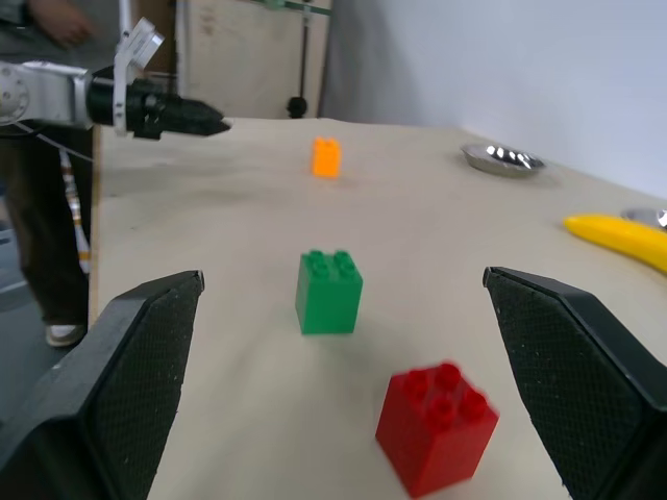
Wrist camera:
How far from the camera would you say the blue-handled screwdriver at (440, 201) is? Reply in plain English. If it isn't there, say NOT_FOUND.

NOT_FOUND

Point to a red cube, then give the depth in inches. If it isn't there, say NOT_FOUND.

(437, 422), 5.9 in

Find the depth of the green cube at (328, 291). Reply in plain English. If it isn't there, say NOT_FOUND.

9.3 in from the camera.

